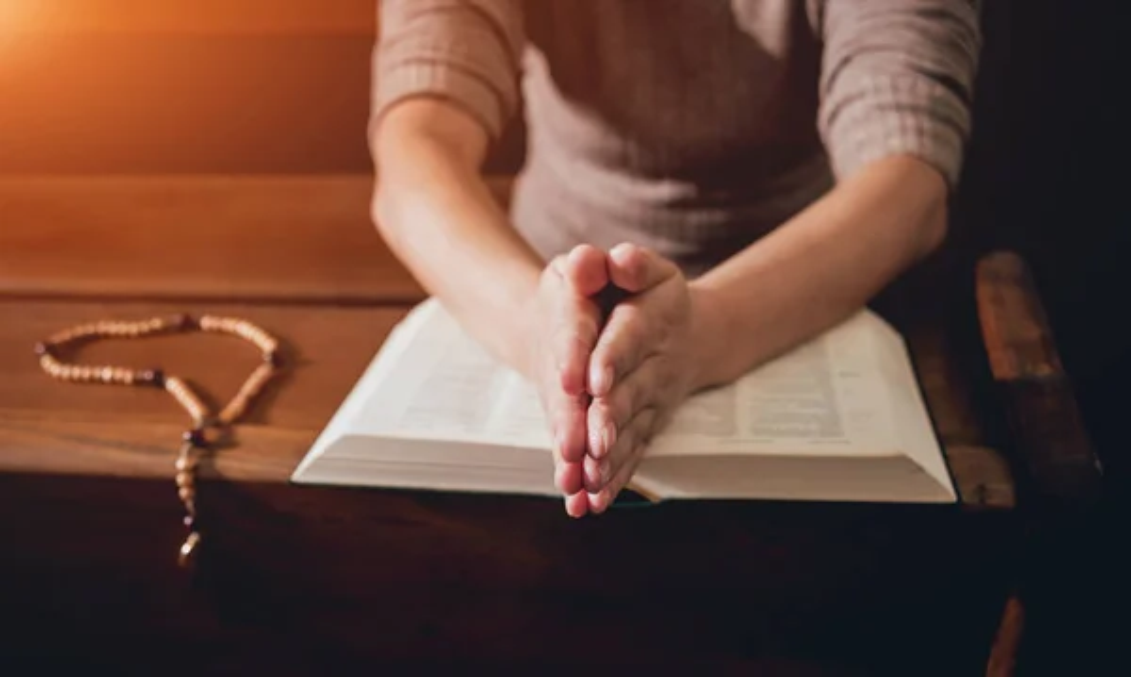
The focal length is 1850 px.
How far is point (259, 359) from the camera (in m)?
1.127
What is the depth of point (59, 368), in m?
1.111
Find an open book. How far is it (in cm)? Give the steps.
Position in the image: (700, 453)
Opposite edges: (332, 419), (932, 430)
Size in the image = sqrt((932 - 332)^2 + (430 - 419)^2) = 600 px
Real size: about 30.0 cm
Depth = focal length * real size / size in the image = 1850 * 30.0 / 600 = 92.5 cm
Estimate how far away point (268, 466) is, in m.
0.958
